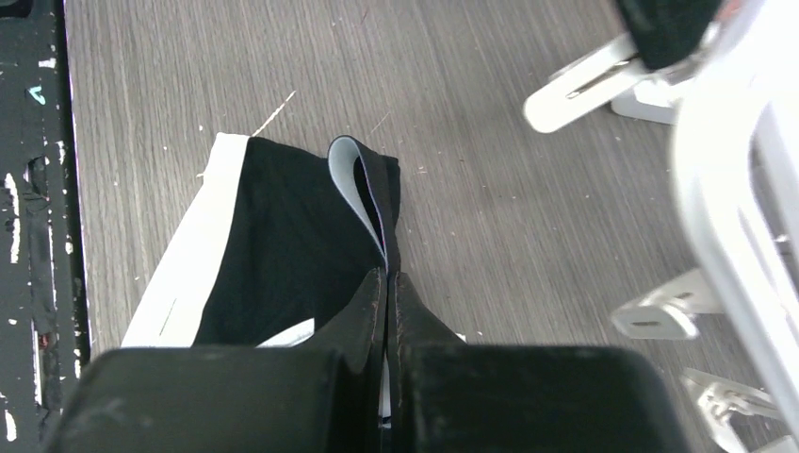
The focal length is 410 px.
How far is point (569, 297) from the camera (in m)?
0.252
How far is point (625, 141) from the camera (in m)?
0.289
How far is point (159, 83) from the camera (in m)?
0.244
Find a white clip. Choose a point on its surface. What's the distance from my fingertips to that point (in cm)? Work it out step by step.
Where the fingertips would meet: at (386, 281), depth ~ 14.9 cm
White clip: at (606, 73), depth ~ 12.5 cm
Forward = object depth - fingertip depth = 12.5 - 14.9 = -2.4 cm
Right of the fingertips ~ 6.8 cm
Down from the fingertips ~ -6.7 cm
Distance = sqrt(forward**2 + right**2 + down**2) = sqrt((-2.4)**2 + 6.8**2 + (-6.7)**2) = 9.8 cm
